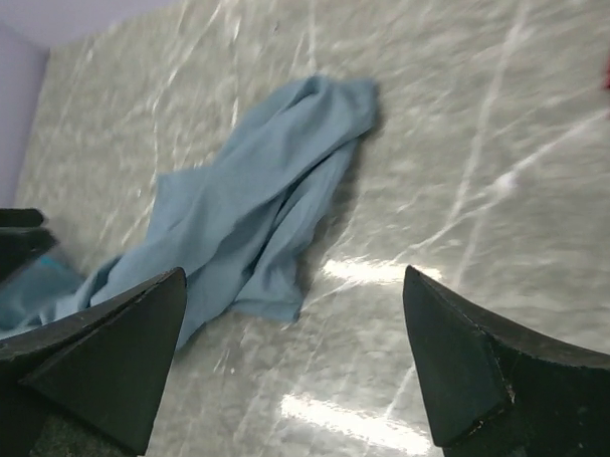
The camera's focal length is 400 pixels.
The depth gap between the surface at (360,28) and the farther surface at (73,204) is 0.187 meters.
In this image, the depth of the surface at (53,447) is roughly 0.074 meters.
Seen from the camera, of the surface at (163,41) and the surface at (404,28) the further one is the surface at (163,41).
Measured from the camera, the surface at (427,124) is 0.321 meters away.
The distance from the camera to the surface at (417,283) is 0.130 meters.
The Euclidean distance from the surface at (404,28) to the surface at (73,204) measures 0.490 meters.
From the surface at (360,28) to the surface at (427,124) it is 0.126 meters.
